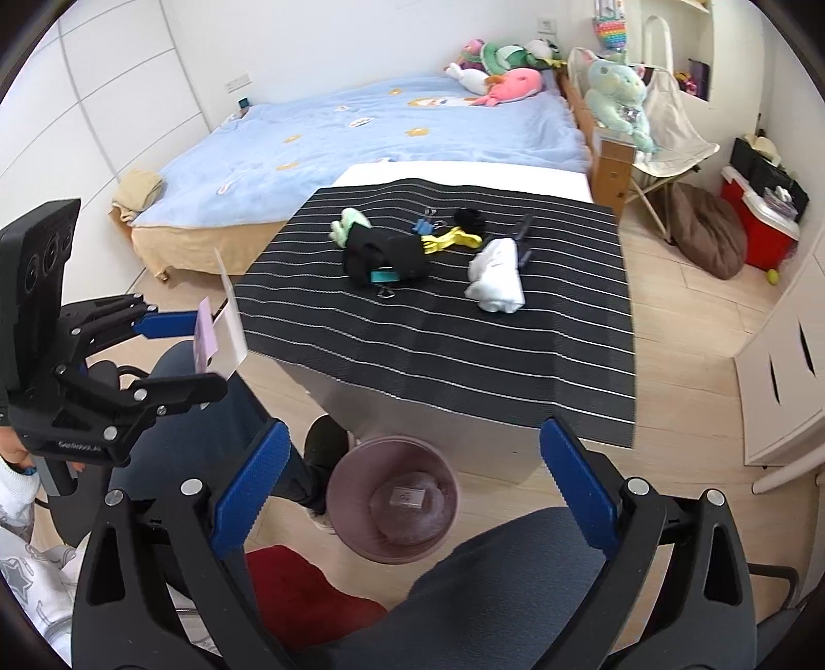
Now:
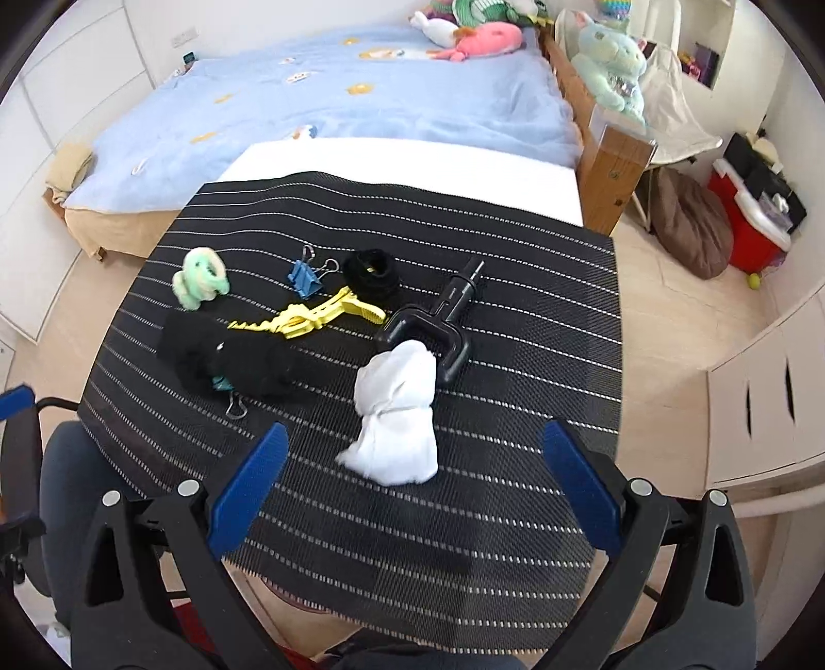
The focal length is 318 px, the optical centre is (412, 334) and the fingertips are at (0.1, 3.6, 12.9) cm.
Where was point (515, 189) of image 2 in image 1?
[546, 186]
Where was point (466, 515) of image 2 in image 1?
[545, 331]
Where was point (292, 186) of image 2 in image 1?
[400, 186]
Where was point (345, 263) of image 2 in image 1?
[454, 216]
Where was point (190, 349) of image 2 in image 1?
[365, 243]
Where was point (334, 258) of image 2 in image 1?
[441, 220]
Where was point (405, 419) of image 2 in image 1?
[503, 268]
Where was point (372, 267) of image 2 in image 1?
[472, 214]
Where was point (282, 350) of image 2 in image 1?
[422, 255]
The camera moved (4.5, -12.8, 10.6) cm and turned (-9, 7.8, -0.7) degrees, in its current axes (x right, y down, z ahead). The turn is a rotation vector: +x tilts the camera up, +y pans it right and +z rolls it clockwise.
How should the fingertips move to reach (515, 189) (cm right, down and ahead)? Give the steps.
In image 1: (546, 186)
Lens distortion: too large to triangulate
Depth ≈ 24.6 cm
Right of the camera ≈ 9.0 cm
Down from the camera ≈ -12.6 cm
Offset = (right, down, depth) − fingertips = (9.0, -12.6, 24.6) − (0.1, 3.6, 12.9) = (8.9, -16.2, 11.7) cm
Between the fingers? no
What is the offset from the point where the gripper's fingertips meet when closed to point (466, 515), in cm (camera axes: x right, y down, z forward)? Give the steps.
In image 1: (545, 331)
Lens distortion: too large to triangulate
Depth ≈ 14.0 cm
Right of the camera ≈ 2.8 cm
Down from the camera ≈ 9.1 cm
Offset = (right, down, depth) − fingertips = (2.8, 9.1, 14.0) − (0.1, 3.6, 12.9) = (2.7, 5.5, 1.1) cm
Between the fingers? no
